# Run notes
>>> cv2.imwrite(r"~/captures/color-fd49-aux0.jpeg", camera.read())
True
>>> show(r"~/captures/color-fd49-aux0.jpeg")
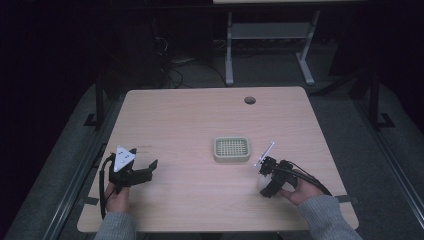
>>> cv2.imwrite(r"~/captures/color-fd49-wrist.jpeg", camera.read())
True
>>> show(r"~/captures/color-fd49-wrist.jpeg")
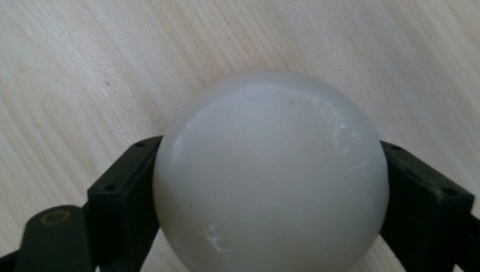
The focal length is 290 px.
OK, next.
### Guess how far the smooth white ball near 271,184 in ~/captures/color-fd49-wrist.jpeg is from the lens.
6.9cm

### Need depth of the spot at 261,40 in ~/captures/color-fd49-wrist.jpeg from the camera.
10.8cm

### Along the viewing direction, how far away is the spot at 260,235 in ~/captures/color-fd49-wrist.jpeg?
7.1cm

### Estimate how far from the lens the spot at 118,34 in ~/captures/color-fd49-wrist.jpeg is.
10.7cm

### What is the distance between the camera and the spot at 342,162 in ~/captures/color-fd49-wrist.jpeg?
7.1cm

